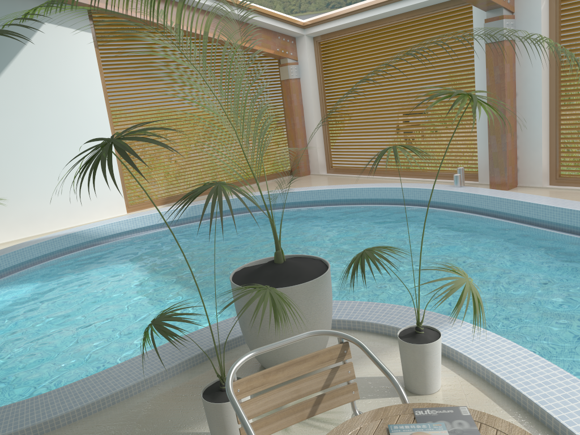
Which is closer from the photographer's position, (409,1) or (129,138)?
(129,138)

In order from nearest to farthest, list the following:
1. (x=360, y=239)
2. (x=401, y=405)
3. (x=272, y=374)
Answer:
(x=401, y=405)
(x=272, y=374)
(x=360, y=239)

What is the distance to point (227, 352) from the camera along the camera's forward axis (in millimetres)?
3645

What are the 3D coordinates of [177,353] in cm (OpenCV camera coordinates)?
(-79, 96, 354)

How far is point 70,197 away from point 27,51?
8.11 ft

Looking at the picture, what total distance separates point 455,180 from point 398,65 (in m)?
2.96

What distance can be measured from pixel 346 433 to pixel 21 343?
4.40 meters

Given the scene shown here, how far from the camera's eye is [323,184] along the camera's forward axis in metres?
10.2

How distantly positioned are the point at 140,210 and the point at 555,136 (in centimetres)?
721

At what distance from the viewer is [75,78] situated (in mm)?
8655

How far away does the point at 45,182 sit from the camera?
8.53 m

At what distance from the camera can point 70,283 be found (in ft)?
21.6

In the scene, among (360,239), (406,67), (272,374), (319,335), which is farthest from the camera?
(406,67)

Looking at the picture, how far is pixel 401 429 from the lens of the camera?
149 cm

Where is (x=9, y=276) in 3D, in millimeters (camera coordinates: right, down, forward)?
(-4035, 853, 7235)

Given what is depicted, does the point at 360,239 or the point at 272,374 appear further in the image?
the point at 360,239

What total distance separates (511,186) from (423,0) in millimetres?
3426

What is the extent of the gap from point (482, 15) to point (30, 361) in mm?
7526

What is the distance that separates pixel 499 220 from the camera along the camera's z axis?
7054mm

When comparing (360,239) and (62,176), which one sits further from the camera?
(62,176)

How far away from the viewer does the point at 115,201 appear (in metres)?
9.30

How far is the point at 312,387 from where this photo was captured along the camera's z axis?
2097 millimetres

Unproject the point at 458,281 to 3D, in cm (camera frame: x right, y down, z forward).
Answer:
(84, 32, 252)
